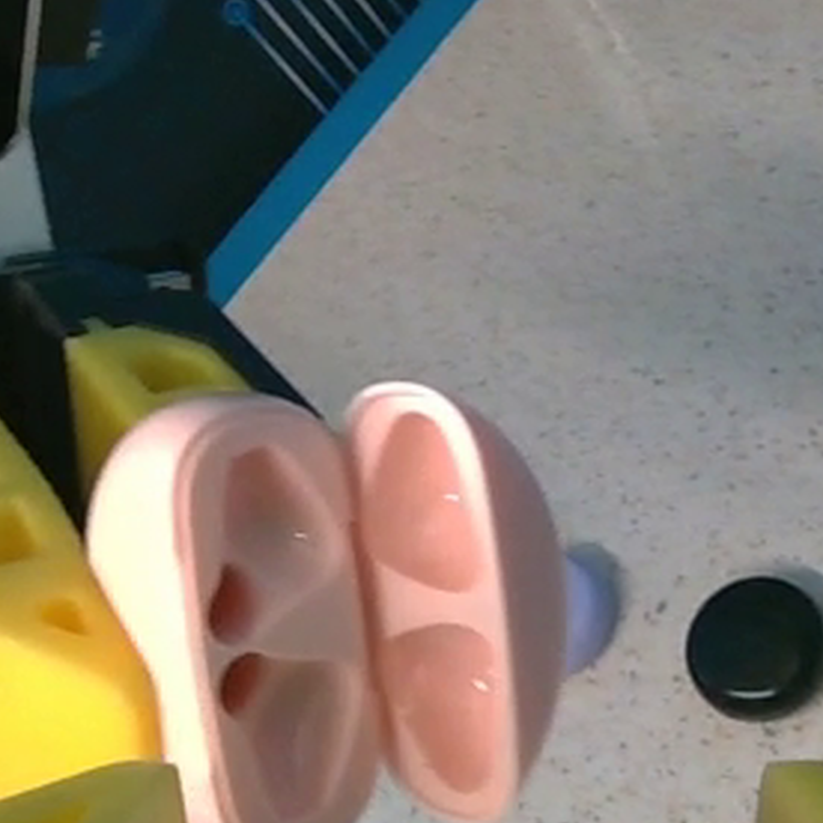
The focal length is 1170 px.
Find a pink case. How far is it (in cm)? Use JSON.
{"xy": [338, 603], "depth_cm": 12.2}
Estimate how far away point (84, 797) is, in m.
0.082
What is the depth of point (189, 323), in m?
0.177
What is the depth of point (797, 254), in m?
0.494
